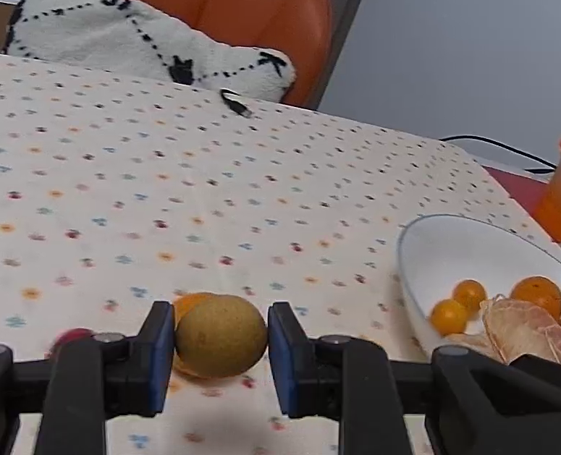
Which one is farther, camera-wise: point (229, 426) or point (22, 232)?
point (22, 232)
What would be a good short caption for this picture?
Gripper holding a round fruit
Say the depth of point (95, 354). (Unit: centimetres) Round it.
~10 centimetres
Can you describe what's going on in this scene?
A dark two-fingered gripper has a round, brownish-gold fruit between its fingers above a pale, patterned tabletop. On the right is a white bowl with small orange fruits and other items in it. An orange-brown chair back with a white and black cloth is visible behind the table.
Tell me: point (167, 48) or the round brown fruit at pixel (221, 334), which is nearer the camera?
the round brown fruit at pixel (221, 334)
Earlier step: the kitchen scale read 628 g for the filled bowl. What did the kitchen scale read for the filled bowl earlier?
The kitchen scale read 628 g for the filled bowl.
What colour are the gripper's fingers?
Dark grey or black
